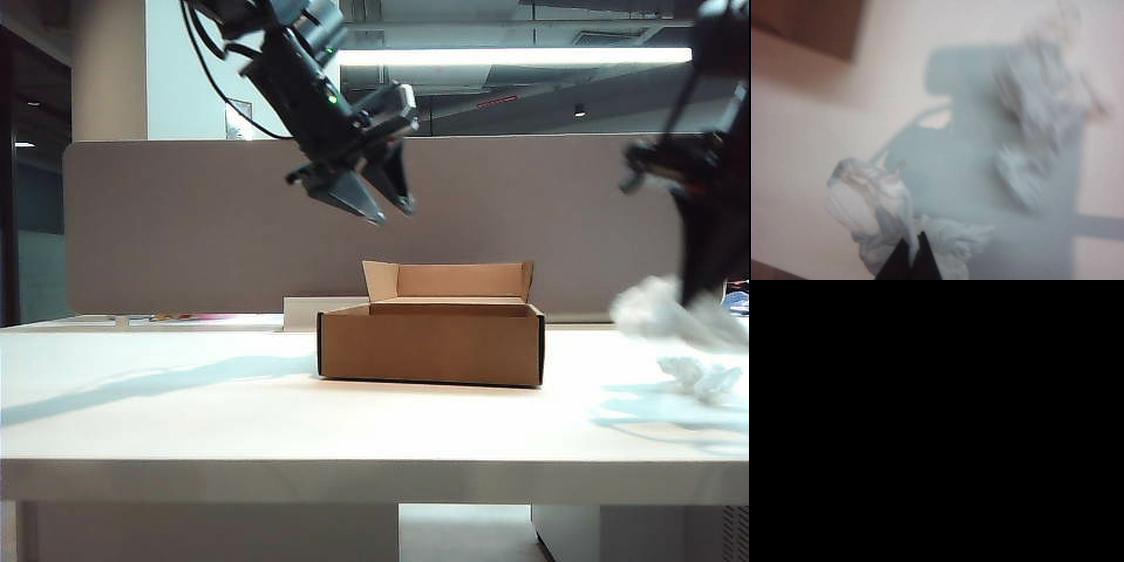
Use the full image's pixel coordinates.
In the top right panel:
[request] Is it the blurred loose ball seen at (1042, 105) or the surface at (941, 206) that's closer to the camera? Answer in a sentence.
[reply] The blurred loose ball seen at (1042, 105) sits closer.
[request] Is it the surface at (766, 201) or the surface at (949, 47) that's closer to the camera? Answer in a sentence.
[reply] The surface at (949, 47) sits closer.
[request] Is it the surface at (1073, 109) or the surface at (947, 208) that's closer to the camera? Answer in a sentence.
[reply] The surface at (1073, 109) sits closer.
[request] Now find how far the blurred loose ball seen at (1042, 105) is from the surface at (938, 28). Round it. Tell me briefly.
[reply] Best guess: 8 centimeters.
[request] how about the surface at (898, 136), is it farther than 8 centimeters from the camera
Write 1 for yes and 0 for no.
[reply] 1
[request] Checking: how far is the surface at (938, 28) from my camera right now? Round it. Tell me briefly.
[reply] Around 17 centimeters.
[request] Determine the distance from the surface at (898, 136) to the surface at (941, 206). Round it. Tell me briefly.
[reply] 6 centimeters or so.
